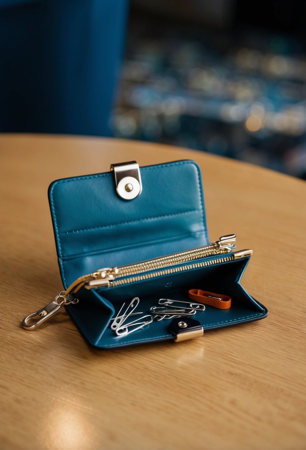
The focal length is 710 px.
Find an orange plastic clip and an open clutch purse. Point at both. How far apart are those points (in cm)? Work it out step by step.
Orange plastic clip: at (210, 298), depth ≈ 55.7 cm
Open clutch purse: at (143, 258), depth ≈ 60.3 cm
Offset in the image plane ≈ 6.2 cm
Depth offset = 60.3 − 55.7 = 4.6 cm
Straight-line distance = √(offset in the image plane² + depth offset²) = √(6.2² + 4.6²) = 7.7 cm
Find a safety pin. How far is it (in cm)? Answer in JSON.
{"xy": [191, 305], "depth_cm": 55.7}
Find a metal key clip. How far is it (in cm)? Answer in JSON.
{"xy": [48, 311], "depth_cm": 55.1}
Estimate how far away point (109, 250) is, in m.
0.595
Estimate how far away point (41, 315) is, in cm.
55.1
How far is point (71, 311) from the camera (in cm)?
55.6
